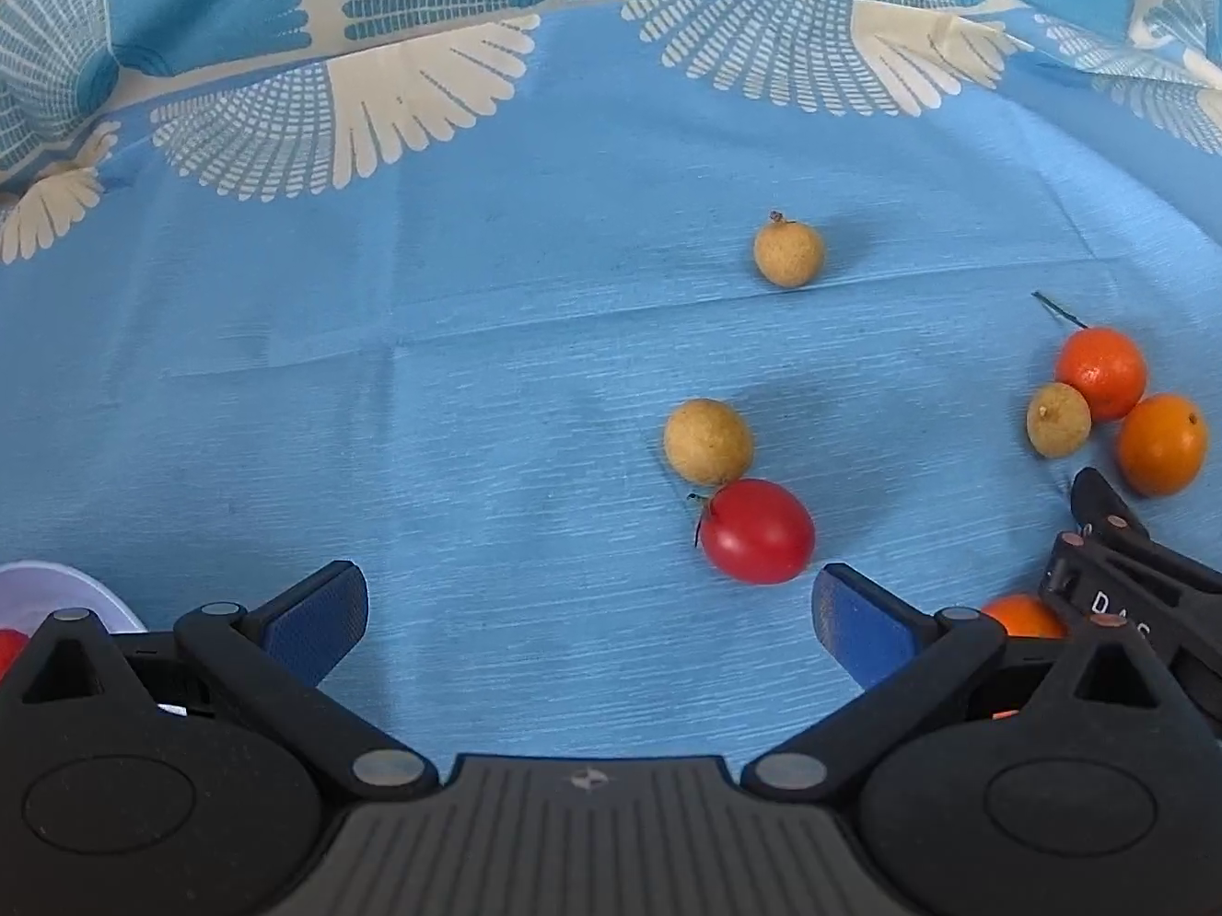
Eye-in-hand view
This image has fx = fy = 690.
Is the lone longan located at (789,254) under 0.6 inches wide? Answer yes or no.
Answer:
no
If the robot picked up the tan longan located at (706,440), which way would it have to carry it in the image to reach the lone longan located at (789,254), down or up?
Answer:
up
